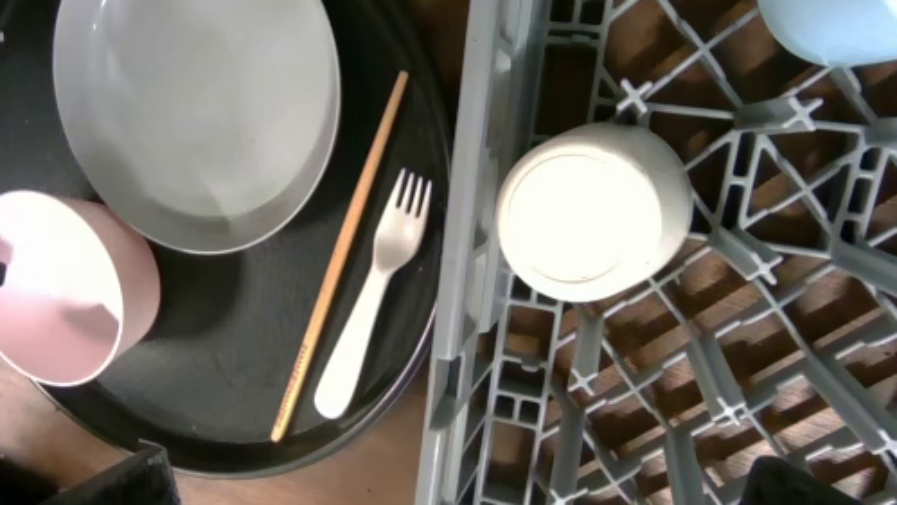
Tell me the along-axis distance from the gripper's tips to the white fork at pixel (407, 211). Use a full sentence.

The forward distance from the fingertips along the tool axis to the white fork at pixel (407, 211) is 22.7 cm.

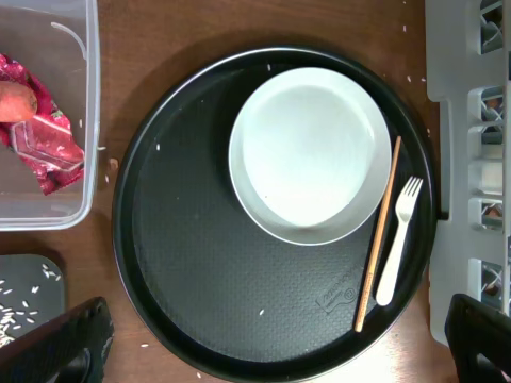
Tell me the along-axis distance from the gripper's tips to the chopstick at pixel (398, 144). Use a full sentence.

The forward distance from the fingertips along the tool axis to the chopstick at pixel (398, 144) is 32.7 cm.

